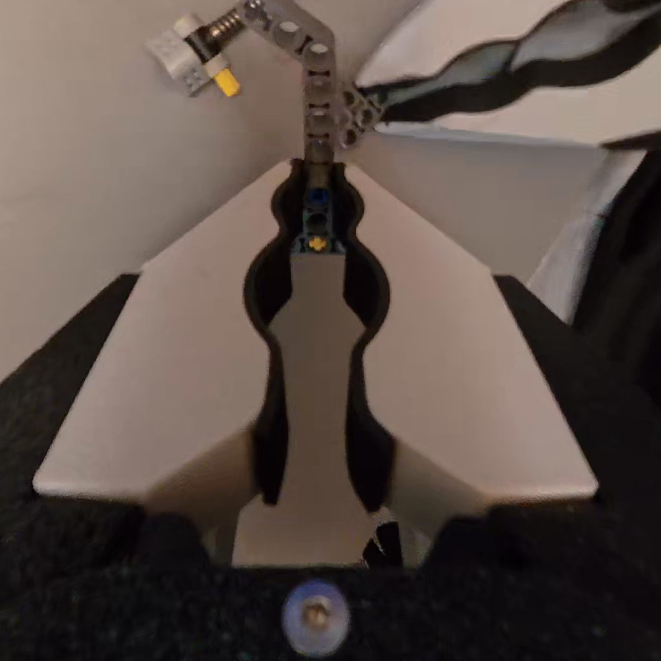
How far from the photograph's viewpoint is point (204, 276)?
95 millimetres

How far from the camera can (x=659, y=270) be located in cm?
26.0

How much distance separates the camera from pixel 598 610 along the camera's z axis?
57 mm

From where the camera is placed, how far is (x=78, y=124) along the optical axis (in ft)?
0.466

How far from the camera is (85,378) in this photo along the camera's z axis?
0.261 feet

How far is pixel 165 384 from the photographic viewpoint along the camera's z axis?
0.079m

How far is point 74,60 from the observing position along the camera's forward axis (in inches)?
5.33

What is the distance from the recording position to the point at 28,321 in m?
0.158

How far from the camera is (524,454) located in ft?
0.239
